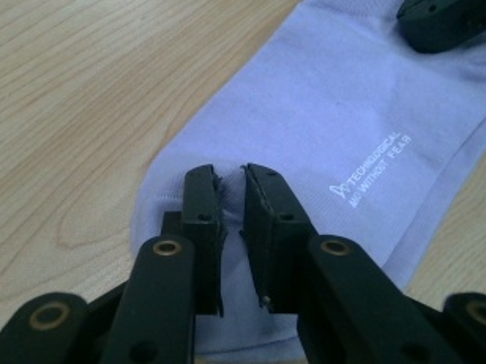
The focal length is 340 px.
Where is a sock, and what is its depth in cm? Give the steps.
Pixel: (357, 114)
Opposite edges: (236, 76), (422, 251)
Span in pixels = √((422 − 236)² + (251 − 76)²) = 255 px
Actual span ≈ 8.8 cm
Depth = focal length × actual span ÷ span in pixels = 340 × 8.8 ÷ 255 = 11.7 cm
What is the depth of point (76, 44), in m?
0.154
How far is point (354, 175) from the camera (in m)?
0.110
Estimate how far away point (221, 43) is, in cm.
15.6
